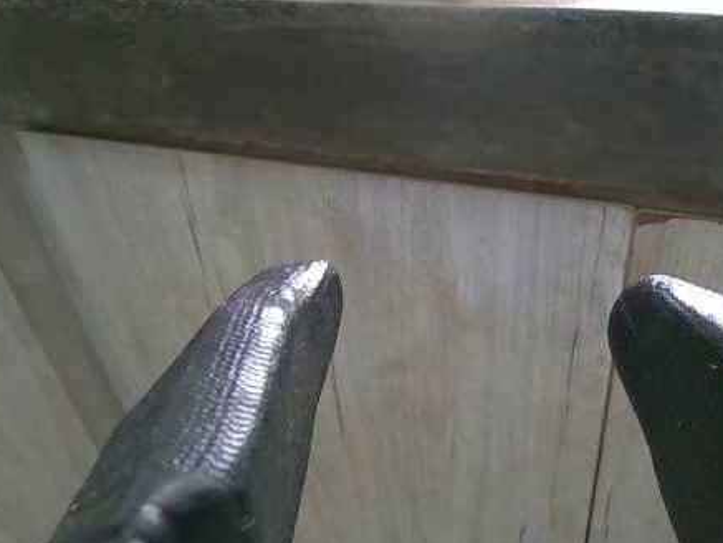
Depth reading at the spot at (182, 437)?
a. 102 mm
b. 64 mm
b. 64 mm
I need to know: is the spot at (242, 355) over 160 mm from the camera?
a. No
b. Yes
a. No
Please report the distance between the lens and the spot at (263, 408).
a. 98 mm
b. 68 mm
b. 68 mm
